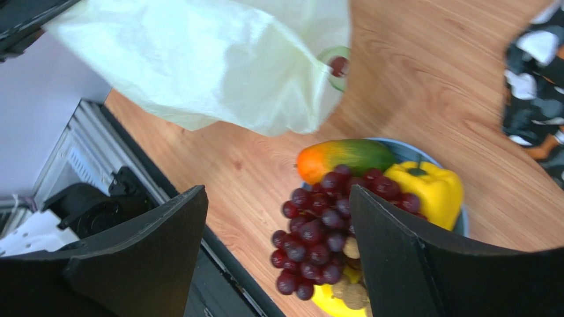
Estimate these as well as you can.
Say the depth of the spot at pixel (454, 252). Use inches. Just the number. 2.4
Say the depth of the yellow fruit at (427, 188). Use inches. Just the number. 10.8
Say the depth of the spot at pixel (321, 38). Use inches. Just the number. 10.3
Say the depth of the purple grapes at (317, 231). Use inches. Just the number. 10.4
